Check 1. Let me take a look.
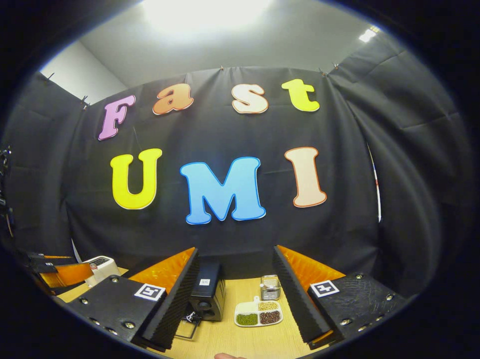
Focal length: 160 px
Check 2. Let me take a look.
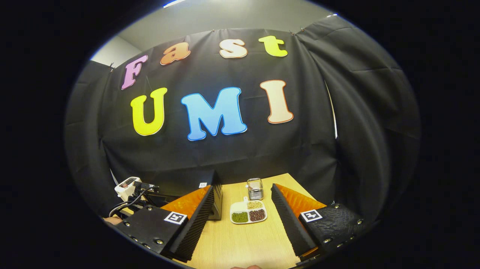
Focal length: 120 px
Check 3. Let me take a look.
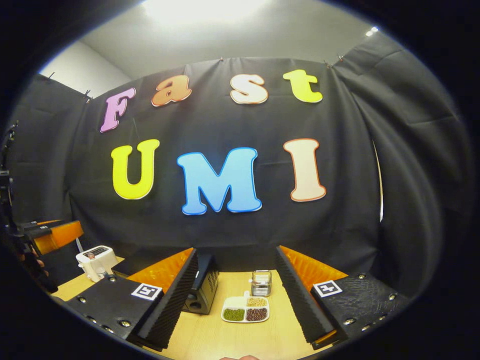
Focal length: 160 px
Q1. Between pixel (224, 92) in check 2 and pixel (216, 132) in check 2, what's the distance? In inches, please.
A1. around 9.9 inches

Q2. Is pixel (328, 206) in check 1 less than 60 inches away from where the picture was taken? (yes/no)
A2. yes

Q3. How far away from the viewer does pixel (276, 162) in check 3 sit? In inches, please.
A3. around 25.0 inches

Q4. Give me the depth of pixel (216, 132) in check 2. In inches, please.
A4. around 24.9 inches

